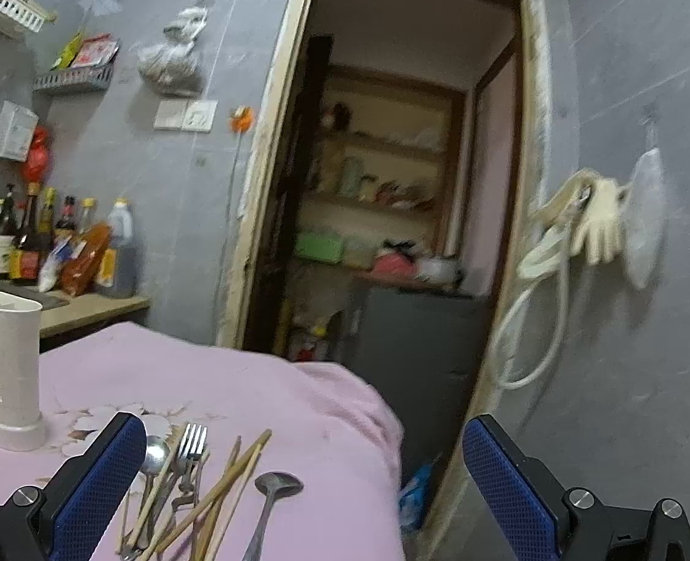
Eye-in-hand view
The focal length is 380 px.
Straight-line distance, the surface at column 505, row 174 to the surface at column 490, row 129? [meters] Tell me briefly.
Answer:
The distance is about 0.39 m.
Please report the distance between the lens and the surface at column 378, row 145. [meters] Tell me briefly.
Answer:
Roughly 2.20 m from the viewpoint.
What is the depth value of the surface at column 409, row 205? [meters] Tell me briefly.
Answer:
About 2.22 m from the camera.
camera to the surface at column 491, row 250 distance pls
[meters] Tell me briefly.
Answer:
Somewhere near 1.55 m.
Which sits closer to the camera, the surface at column 250, row 269 or the surface at column 490, row 129, in this frame? Tell me briefly.
Answer:
The surface at column 250, row 269 is in front.
What's the distance from my viewpoint to the surface at column 505, row 174? [meters] Tell me briefly.
Answer:
The surface at column 505, row 174 sits about 1.48 m away.
I'm checking: the surface at column 334, row 514 further than 0.2 m from the camera?
Answer:
Yep
